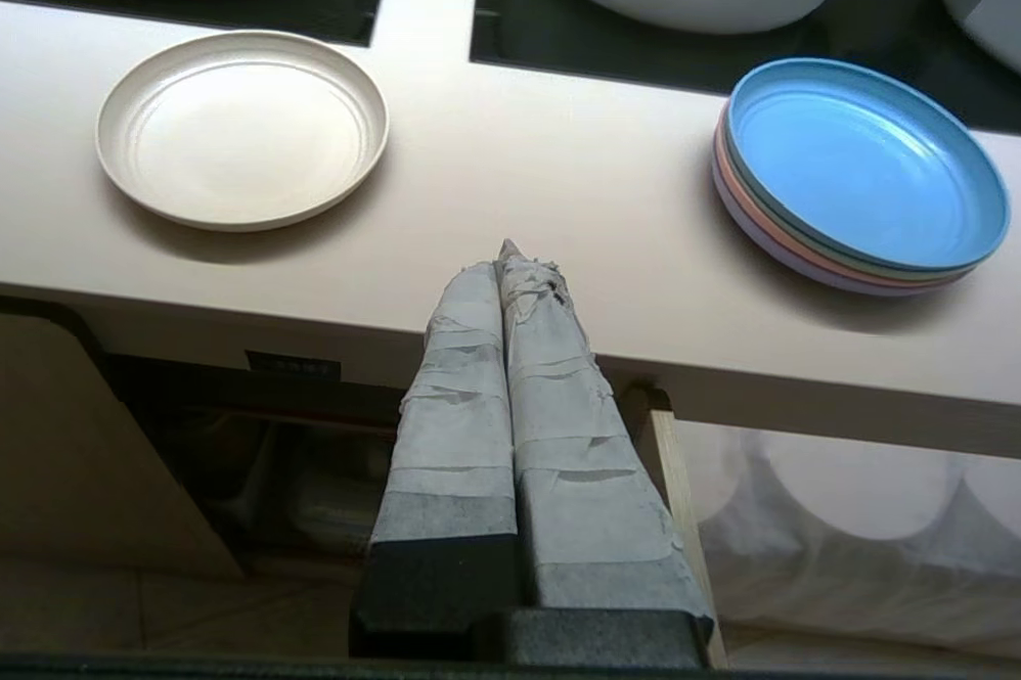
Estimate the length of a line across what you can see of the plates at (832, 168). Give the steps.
Actual span ≈ 19.5 cm
Endpoints: (721, 113), (995, 250)
Apparent span = √((995 - 721)² + (250 - 113)²) = 306 px
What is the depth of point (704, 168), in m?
0.514
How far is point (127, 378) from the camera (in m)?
0.523
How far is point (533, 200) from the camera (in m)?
0.479
